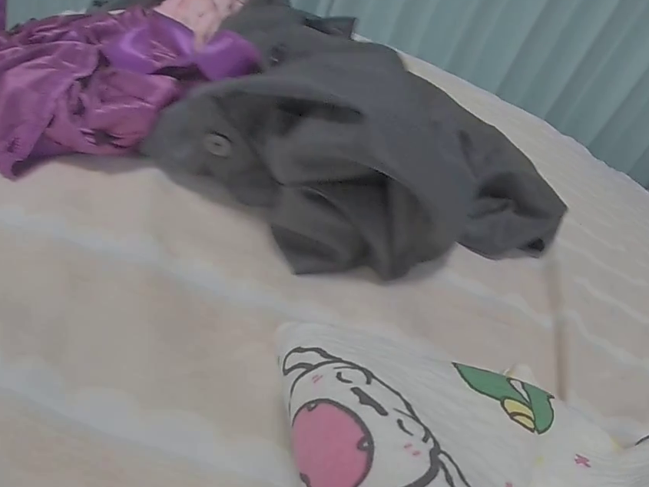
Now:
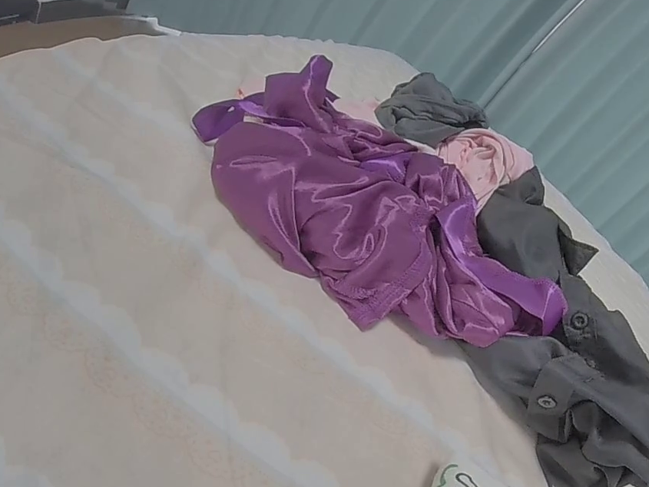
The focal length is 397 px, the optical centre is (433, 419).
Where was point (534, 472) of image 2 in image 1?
[253, 253]
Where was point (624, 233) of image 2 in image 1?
[525, 93]
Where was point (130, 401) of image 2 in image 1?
out of view
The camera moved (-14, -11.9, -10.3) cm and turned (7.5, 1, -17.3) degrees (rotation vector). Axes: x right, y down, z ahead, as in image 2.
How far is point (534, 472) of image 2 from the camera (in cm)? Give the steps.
Same point in image 1: (253, 253)
Lens distortion: too large to triangulate
Depth by eye ≈ 28.7 cm
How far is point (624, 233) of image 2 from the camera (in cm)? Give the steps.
Same point in image 1: (525, 93)
Lens distortion: too large to triangulate
Depth by eye ≈ 134.4 cm
